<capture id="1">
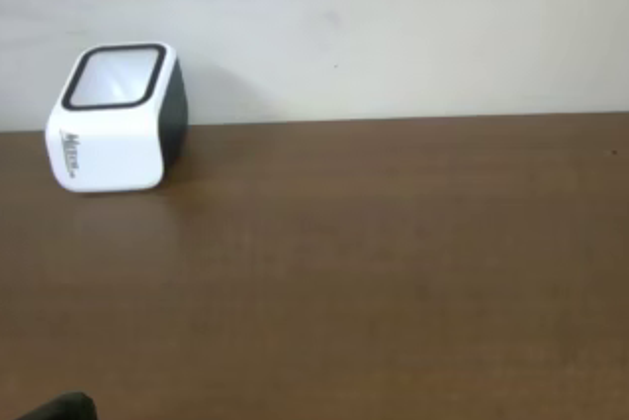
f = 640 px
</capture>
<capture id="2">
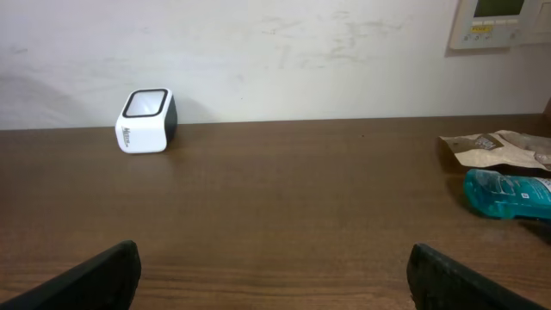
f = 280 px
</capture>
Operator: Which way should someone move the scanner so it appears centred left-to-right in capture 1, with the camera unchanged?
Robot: right
